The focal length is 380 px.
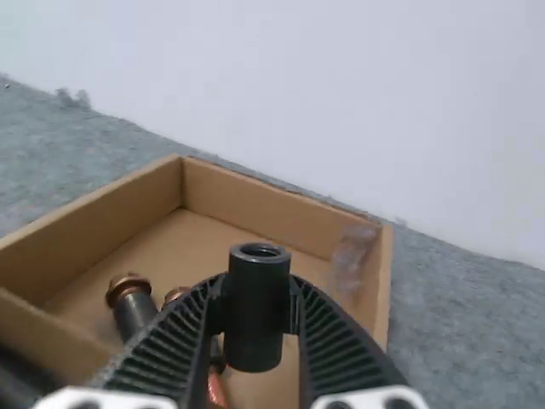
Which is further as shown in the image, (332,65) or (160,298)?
(332,65)

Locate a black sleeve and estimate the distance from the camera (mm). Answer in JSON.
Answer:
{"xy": [255, 303], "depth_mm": 108}

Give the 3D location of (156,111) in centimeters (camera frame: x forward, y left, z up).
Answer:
(39.8, 12.9, 9.7)

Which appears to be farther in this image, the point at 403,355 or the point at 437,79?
the point at 437,79

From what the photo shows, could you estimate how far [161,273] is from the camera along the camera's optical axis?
21.8 centimetres

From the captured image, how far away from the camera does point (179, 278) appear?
217mm

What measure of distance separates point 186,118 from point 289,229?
194mm

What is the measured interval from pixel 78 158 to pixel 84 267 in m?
0.145

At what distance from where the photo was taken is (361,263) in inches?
9.27

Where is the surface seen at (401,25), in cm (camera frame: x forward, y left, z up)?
(30.6, -9.6, 14.2)

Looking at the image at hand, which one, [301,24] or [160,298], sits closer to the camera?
[160,298]

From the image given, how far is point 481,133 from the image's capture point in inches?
12.45

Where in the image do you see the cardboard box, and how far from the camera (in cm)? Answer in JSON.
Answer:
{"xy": [281, 223], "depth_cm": 26.3}

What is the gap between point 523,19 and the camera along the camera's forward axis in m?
0.281

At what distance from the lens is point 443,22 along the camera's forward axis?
0.297 m

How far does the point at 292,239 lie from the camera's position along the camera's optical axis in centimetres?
26.5

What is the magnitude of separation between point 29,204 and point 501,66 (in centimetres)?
34.9

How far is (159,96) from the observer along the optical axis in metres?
0.391

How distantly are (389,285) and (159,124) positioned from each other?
0.304 m
